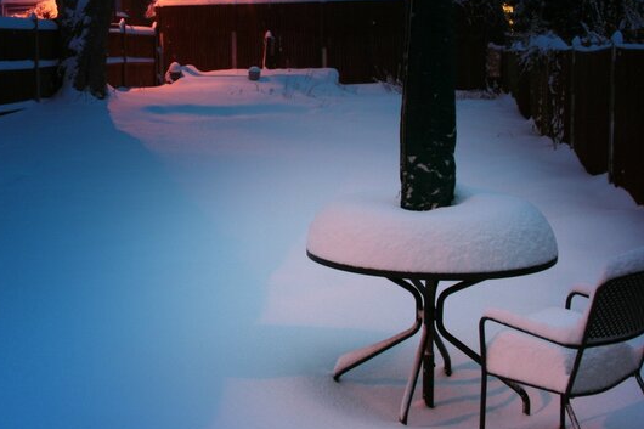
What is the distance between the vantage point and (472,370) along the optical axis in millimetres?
5648

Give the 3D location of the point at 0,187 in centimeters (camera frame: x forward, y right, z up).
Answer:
(1097, -381, 32)

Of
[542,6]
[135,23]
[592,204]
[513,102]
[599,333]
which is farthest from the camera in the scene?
[135,23]

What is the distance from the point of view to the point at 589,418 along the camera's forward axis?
4.83m

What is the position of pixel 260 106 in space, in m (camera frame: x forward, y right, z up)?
(18.10, -1.20, 2.11)

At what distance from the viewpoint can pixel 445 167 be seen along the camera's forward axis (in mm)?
5216

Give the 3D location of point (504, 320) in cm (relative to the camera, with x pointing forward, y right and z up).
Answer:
(424, 83, -48)

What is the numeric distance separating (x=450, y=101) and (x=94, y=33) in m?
13.2

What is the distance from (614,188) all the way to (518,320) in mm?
6740

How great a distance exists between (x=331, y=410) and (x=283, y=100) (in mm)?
14410

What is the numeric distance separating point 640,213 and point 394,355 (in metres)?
4.42

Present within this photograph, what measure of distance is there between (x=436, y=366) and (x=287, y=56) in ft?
83.5

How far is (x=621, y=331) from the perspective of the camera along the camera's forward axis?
13.5 feet

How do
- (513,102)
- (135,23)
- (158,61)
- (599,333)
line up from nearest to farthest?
(599,333)
(513,102)
(158,61)
(135,23)

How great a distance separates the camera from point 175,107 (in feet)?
57.2

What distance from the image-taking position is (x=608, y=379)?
4.27 m

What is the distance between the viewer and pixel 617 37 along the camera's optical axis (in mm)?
10421

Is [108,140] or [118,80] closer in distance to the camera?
[108,140]

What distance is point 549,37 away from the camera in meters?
15.8

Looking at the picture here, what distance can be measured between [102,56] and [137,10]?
22622 millimetres

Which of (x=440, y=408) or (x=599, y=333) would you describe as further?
(x=440, y=408)

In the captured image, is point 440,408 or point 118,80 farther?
point 118,80

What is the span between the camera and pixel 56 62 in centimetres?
1754
